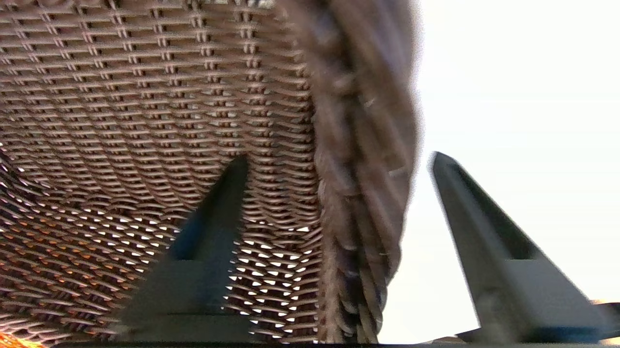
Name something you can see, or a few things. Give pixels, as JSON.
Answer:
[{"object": "dark basket", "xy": [146, 96]}]

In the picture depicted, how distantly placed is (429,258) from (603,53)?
181 mm

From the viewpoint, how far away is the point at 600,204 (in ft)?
0.693

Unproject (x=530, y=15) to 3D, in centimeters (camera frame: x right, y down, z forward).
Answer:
(11.4, -8.4, 16.2)

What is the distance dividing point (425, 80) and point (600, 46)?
0.086 metres

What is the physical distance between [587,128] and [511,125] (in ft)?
0.134

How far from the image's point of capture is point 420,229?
0.259 metres

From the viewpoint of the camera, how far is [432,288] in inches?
11.44

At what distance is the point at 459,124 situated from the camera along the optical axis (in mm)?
202

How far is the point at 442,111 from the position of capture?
0.200 m

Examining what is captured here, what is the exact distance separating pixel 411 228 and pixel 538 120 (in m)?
0.118

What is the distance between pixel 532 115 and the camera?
0.189m

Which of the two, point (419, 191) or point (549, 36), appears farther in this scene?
point (419, 191)

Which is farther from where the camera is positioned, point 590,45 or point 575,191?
point 575,191

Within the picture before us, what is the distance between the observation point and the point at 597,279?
0.246 metres

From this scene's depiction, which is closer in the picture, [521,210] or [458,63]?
[458,63]

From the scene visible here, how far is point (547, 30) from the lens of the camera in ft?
0.537

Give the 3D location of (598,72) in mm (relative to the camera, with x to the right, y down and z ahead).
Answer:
(157, -56, 169)
